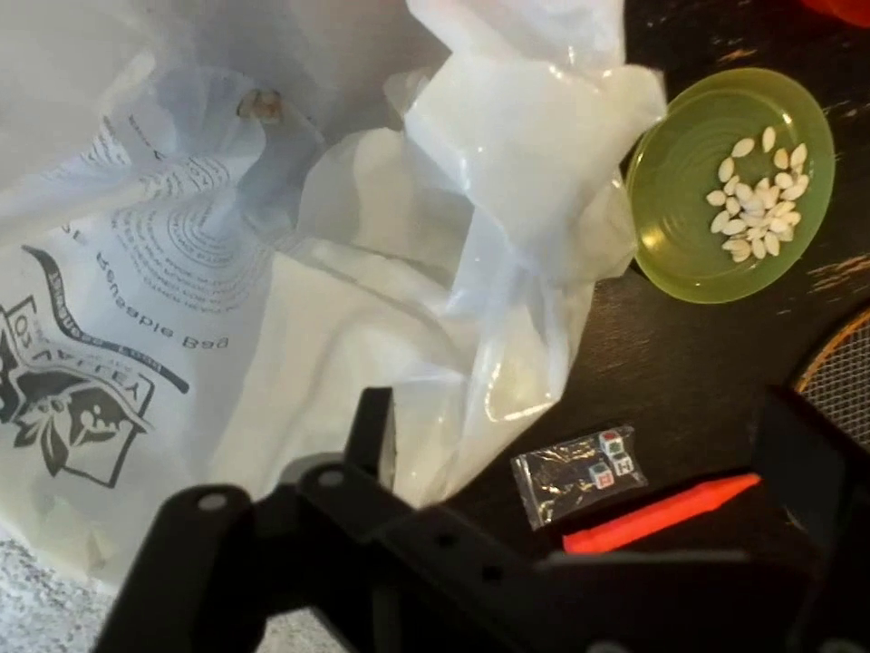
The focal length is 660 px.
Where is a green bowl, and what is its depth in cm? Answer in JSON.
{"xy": [746, 101], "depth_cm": 52.3}
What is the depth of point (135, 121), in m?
0.357
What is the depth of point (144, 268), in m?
0.300
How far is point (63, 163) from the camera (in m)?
0.225
